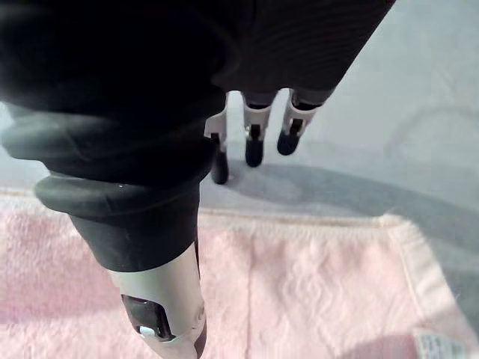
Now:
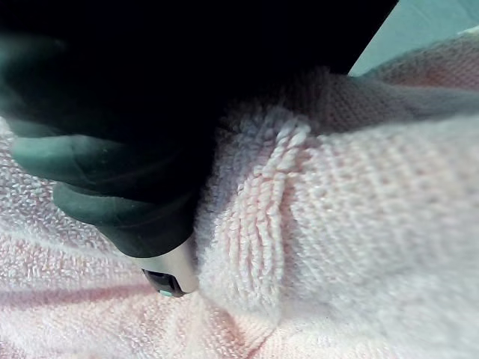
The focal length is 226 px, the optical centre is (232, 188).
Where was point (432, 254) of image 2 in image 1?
out of view
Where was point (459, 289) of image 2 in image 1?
out of view
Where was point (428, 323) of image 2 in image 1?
out of view
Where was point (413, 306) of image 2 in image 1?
out of view
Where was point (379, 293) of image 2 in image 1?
out of view
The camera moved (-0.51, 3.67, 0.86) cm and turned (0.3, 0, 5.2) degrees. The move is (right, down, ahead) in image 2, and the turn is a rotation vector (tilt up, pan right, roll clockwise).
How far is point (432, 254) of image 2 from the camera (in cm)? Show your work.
Match in image 1: out of view, so can't triangulate
Depth ≈ 6.2 cm
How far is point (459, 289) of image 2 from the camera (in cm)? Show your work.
Match in image 1: out of view, so can't triangulate
Depth ≈ 5.0 cm
